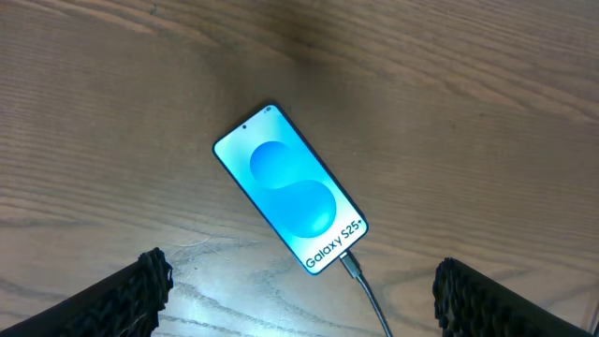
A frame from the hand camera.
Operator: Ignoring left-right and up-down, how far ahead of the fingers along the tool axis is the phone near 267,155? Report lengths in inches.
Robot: 7.5
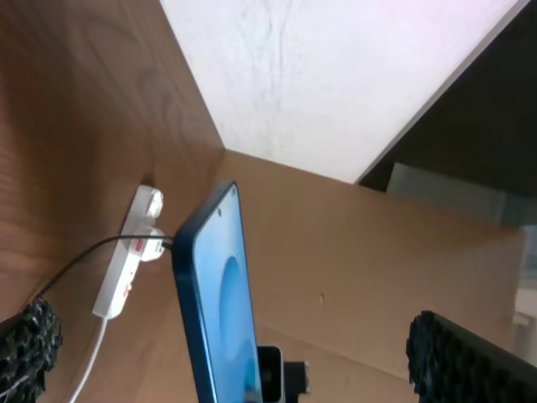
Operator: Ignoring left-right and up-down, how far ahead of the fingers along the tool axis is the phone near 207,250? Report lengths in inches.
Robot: 1.7
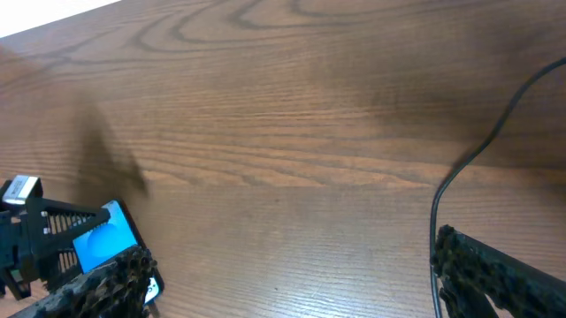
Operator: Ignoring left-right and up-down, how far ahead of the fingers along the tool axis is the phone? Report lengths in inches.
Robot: 9.2
